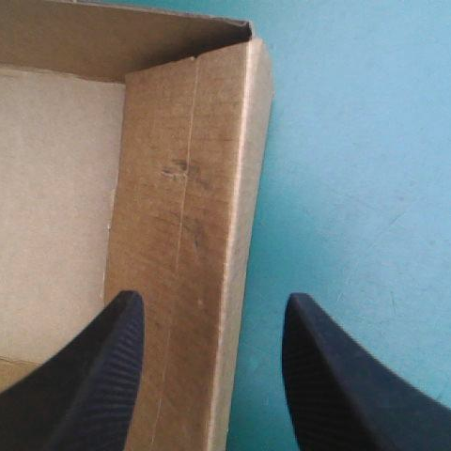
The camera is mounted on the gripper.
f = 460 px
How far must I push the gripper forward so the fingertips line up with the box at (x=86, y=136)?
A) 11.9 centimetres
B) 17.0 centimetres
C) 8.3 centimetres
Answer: B
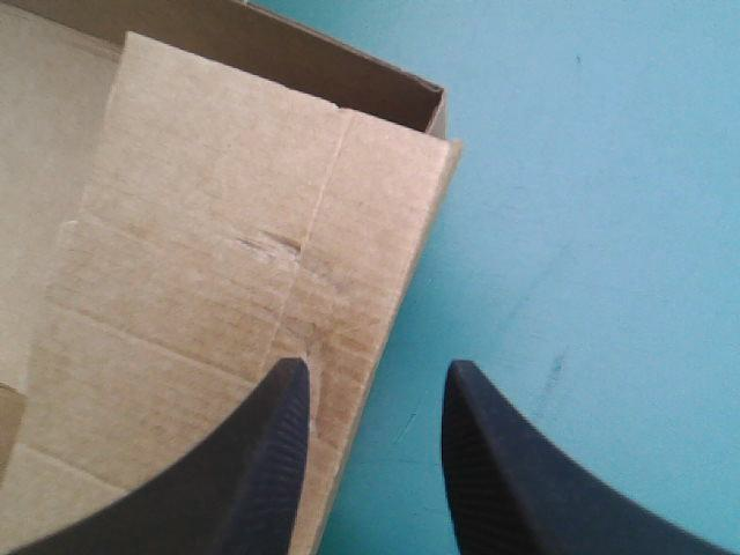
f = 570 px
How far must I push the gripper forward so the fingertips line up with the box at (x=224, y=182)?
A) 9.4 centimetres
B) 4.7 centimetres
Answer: B
